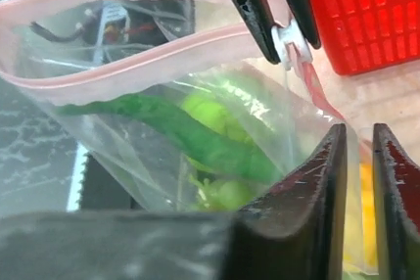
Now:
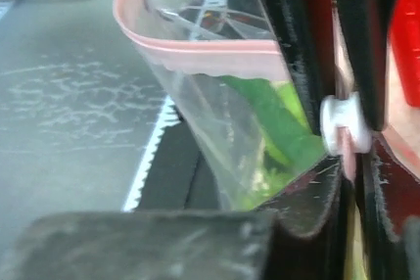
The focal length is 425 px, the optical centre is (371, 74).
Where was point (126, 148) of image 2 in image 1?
[47, 184]
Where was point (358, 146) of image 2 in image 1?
moved
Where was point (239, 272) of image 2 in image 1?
on the gripper
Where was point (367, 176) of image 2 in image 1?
on the gripper
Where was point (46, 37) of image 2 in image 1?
out of view
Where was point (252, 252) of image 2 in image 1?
on the gripper
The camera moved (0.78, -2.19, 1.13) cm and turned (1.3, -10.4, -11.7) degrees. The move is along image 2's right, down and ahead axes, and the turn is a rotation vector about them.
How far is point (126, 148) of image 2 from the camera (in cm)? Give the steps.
Same point in image 1: (47, 184)
Lens distortion: too large to triangulate
Estimated depth ≈ 48.8 cm
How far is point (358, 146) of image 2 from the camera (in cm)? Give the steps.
Same point in image 1: it moved, so can't triangulate
Estimated depth ≈ 10.8 cm
